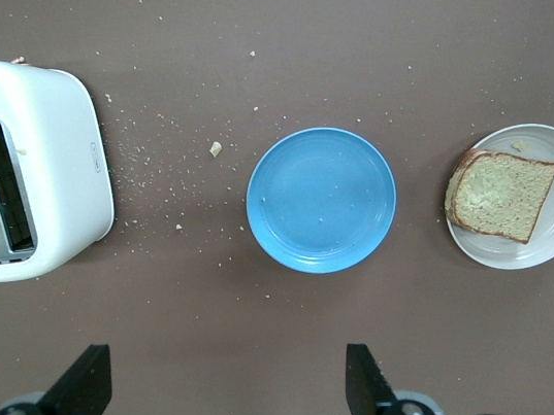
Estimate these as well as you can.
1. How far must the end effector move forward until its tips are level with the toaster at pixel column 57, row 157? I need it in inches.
About 9.9 in
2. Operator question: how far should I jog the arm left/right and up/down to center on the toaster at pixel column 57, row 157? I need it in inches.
Left: 7.6 in and up: 3.4 in
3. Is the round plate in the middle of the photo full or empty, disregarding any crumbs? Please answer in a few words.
It is empty.
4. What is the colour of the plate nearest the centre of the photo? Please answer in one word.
Blue
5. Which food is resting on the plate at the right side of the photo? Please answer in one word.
Bread
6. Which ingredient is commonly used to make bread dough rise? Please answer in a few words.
Yeast is commonly used.
